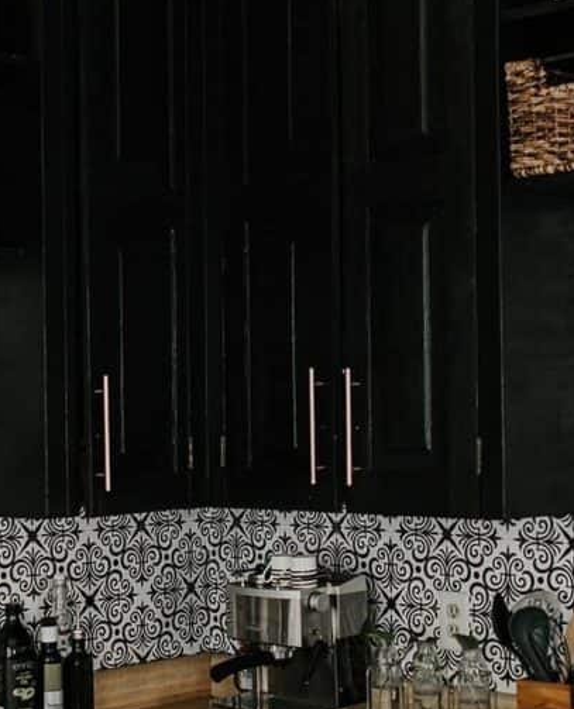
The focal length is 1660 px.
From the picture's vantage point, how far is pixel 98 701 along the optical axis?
351cm

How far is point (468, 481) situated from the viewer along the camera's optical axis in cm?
293

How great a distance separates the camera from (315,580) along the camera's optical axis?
333cm

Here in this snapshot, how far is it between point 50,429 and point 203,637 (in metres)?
0.88

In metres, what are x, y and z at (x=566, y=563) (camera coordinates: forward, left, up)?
(3.23, -0.54, -0.41)

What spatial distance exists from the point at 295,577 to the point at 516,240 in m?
0.84

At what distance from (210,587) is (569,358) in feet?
3.65

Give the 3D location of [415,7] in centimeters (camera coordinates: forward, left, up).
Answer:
(304, -23, 63)

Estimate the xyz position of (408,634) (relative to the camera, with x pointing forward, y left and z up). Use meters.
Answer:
(3.46, -0.25, -0.59)

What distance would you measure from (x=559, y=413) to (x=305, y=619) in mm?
652

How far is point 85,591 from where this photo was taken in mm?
3516

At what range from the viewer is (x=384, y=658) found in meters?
3.18

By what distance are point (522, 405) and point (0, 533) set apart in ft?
3.66

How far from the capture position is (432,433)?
2996 millimetres

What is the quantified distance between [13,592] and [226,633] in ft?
1.97

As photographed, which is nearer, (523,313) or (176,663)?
(523,313)

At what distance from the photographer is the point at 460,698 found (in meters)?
3.11

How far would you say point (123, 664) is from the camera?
3.58 m

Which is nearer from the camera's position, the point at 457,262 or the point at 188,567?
the point at 457,262

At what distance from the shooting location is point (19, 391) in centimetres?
315
